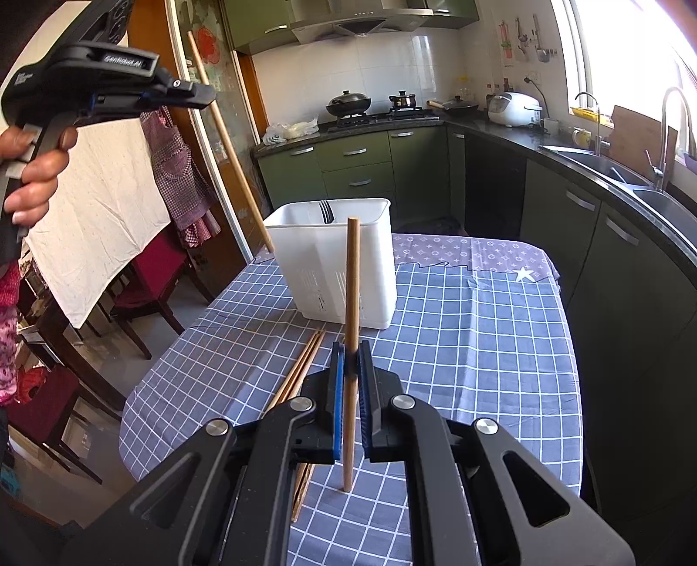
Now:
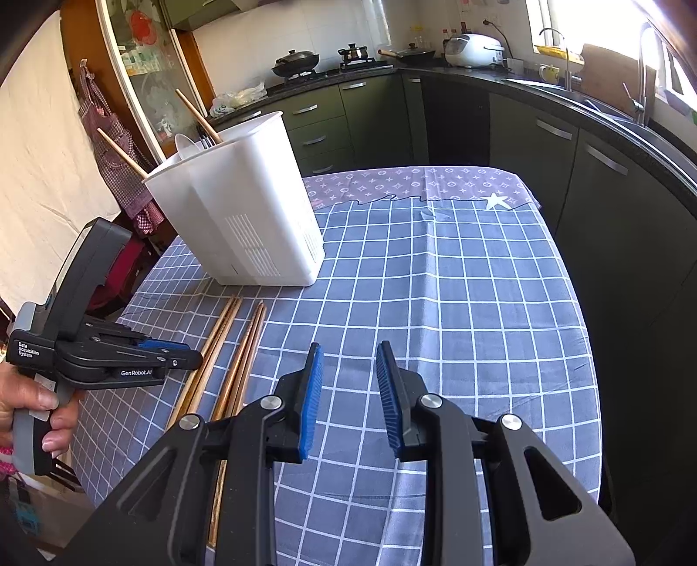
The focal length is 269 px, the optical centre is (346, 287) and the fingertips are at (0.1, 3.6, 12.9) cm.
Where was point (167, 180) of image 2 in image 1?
[294, 235]
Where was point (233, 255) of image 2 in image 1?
[330, 299]
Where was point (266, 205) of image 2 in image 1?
[373, 271]
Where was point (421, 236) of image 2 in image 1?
[467, 300]
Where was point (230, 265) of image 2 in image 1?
[320, 304]
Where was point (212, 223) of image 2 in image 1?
[321, 273]
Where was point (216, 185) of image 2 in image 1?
[337, 249]
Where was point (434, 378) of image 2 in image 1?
[471, 400]
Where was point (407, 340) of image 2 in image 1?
[456, 374]
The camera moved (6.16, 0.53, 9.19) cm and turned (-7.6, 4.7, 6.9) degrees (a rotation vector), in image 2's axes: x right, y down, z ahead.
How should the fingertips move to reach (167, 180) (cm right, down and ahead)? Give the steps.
Same point in image 1: (294, 235)
Lens distortion: too large to triangulate
Depth by eye ~ 17.8 cm
Right of the camera ~ -15.2 cm
Down from the camera ~ -9.1 cm
Offset = (right, down, depth) - fingertips = (-15.2, -9.1, 17.8) - (0.1, 3.6, 12.9) = (-15.3, -12.7, 4.9) cm
Would the fingertips close on that exact spot? no
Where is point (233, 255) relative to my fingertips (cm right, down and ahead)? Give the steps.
Same point in image 1: (330, 299)
Lens distortion: too large to triangulate
Depth by eye ~ 24.7 cm
Right of the camera ~ -11.1 cm
Down from the camera ~ -3.1 cm
Offset = (right, down, depth) - fingertips = (-11.1, -3.1, 24.7) - (0.1, 3.6, 12.9) = (-11.2, -6.7, 11.8) cm
Would the fingertips close on that exact spot? no
